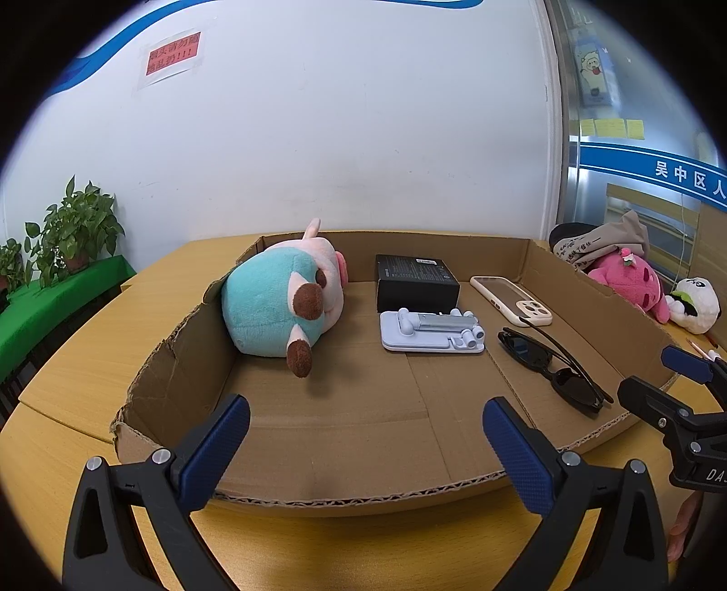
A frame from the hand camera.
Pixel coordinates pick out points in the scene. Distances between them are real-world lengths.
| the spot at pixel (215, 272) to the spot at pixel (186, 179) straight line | 0.509 m. |
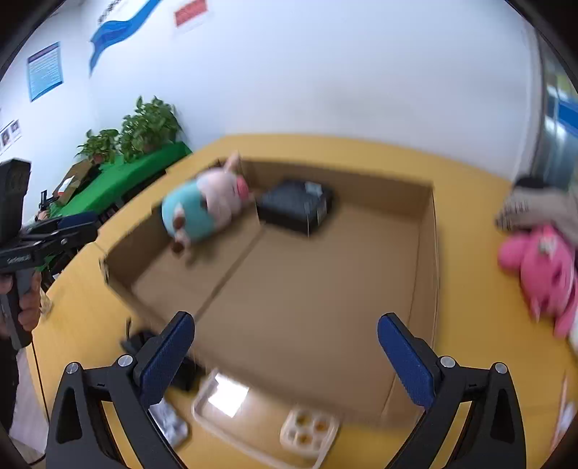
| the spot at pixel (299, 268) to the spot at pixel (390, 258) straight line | 0.138 m. |
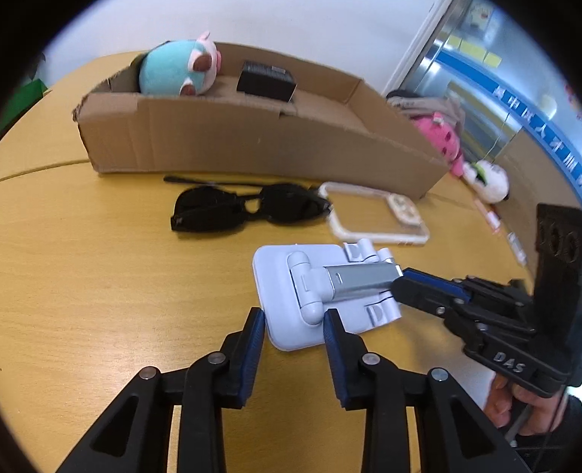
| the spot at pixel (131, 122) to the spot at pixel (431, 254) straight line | 0.344 m. |
